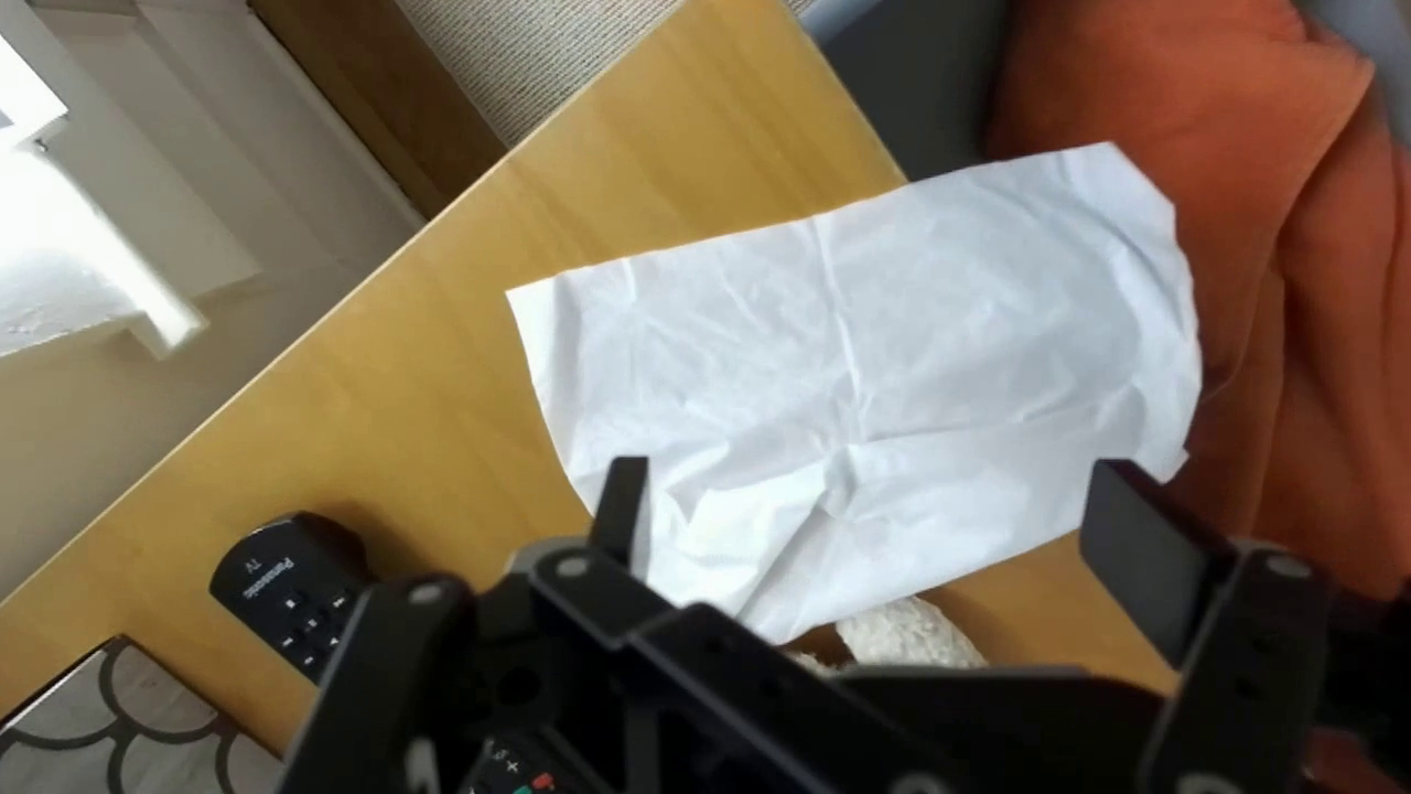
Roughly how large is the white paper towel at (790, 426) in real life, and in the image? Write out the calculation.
True size ~ 20.2 cm
Edge pixels: (572, 482), (1196, 323)
Size in the image = sqrt((1196 - 572)**2 + (482 - 323)**2) = 644 px
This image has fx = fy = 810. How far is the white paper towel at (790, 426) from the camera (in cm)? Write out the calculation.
Distance = focal length * true size / size in the image = 810 * 20.2 / 644 = 25.4 cm
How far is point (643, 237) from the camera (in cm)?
25.0
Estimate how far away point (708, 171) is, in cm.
24.1
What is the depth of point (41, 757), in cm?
28.3
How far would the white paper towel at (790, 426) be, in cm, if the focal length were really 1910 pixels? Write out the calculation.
Distance = focal length * true size / size in the image = 1910 * 20.2 / 644 = 59.9 cm
